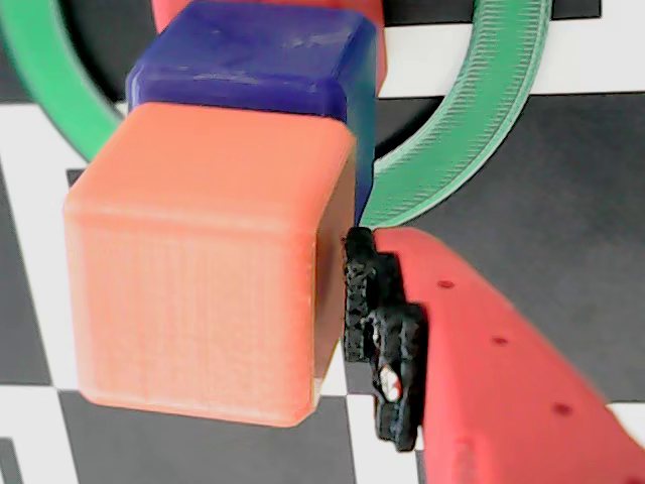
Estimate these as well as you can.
What depth would a depth sensor at the camera report for point [533, 239] in centimeters? Round it.
=> Roughly 11 cm
Could you work out the distance between point [441, 62] and point [144, 462] in centimeters? Round it.
=> Roughly 11 cm
Would you say point [118, 417] is behind point [441, 62], depth-wise, from the camera's view? Write 1 for yes and 0 for no.
=> 1
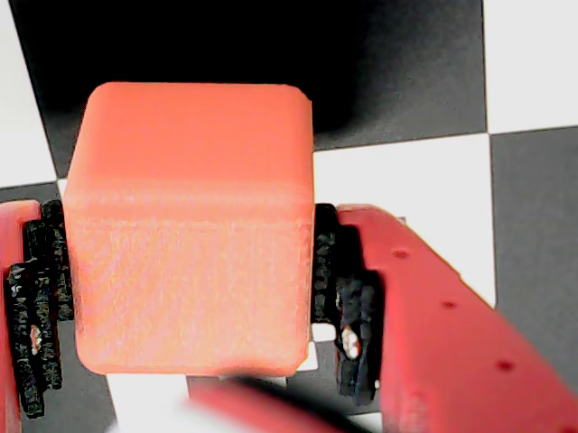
What depth would a depth sensor at the camera report for point [473, 76] in centimeters? Round it.
=> Roughly 7 cm
Could you work out the distance between point [549, 274] and point [555, 216] in centimeters? Round it.
=> Roughly 1 cm
